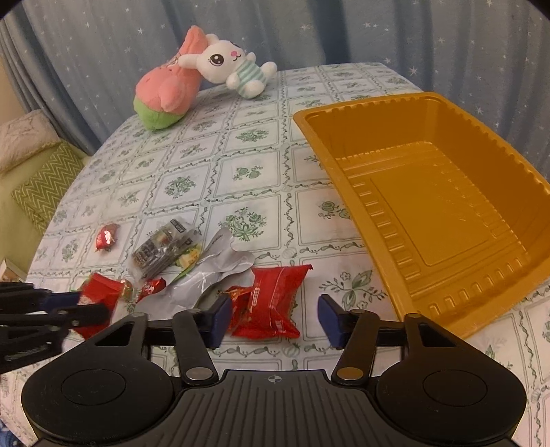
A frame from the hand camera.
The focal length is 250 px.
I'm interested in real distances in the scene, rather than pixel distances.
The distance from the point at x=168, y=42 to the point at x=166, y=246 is 84 cm.
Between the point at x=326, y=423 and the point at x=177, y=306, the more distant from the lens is the point at x=177, y=306.
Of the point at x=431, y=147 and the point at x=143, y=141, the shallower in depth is the point at x=431, y=147.
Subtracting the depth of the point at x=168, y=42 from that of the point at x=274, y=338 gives -46 cm.
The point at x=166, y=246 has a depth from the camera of 25 cm.
